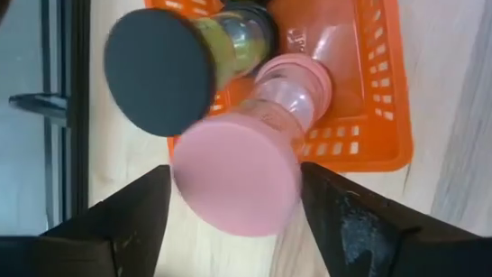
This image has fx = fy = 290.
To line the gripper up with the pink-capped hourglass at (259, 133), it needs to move 0.5 cm to the right.
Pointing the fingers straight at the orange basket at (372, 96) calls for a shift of 7.3 cm to the right and 1.8 cm up.
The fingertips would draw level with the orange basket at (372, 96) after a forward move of 5.0 cm.
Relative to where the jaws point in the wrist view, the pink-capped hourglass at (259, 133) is 2.3 cm up.
